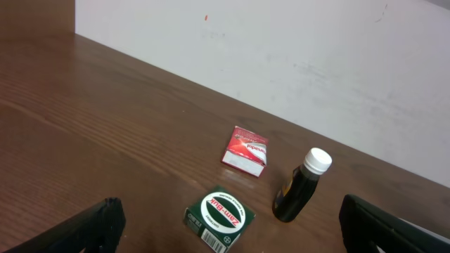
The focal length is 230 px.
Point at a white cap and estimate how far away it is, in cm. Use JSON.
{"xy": [318, 158], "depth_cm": 27.7}
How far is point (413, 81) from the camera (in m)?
0.499
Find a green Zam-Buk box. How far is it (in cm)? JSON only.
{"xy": [218, 217], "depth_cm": 25.7}
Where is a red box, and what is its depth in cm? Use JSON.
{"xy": [246, 153], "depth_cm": 37.0}
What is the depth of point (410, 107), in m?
0.525
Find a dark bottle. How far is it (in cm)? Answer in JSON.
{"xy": [294, 194], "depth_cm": 29.9}
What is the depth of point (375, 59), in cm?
49.3
